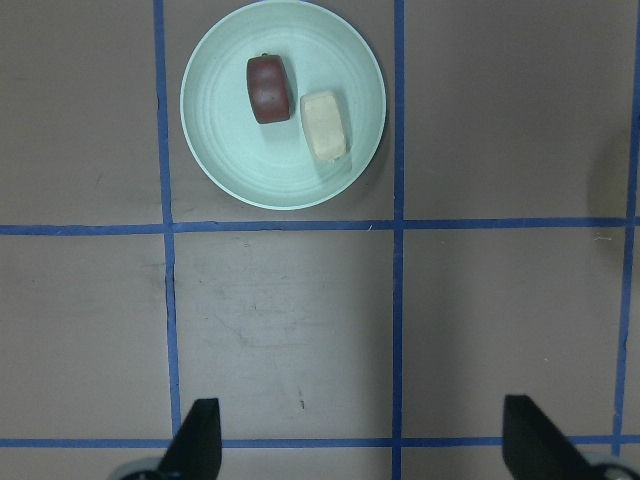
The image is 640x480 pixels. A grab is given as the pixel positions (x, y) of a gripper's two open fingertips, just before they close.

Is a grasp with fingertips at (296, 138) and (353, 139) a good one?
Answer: Yes

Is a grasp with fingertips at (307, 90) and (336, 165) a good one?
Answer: Yes

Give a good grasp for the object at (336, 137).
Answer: [[295, 136], [350, 120]]

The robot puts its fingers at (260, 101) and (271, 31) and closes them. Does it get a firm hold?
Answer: No

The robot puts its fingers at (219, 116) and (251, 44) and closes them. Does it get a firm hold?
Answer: No

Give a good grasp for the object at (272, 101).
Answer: [[251, 130], [289, 53]]

